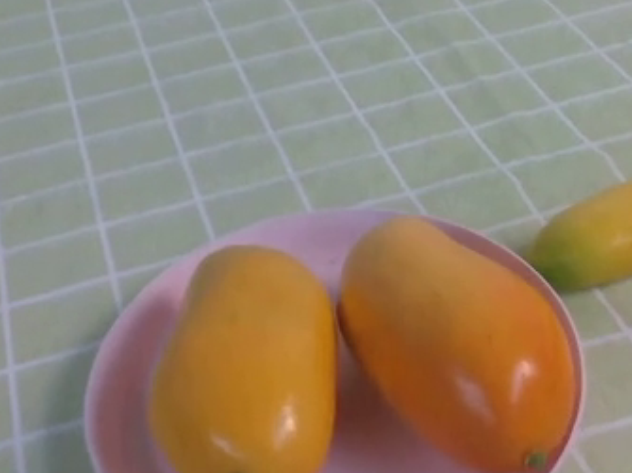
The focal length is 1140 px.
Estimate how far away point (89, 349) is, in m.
0.49
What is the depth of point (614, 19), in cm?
67.0
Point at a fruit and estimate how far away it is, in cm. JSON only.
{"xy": [461, 343], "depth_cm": 38.8}
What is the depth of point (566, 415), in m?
0.39
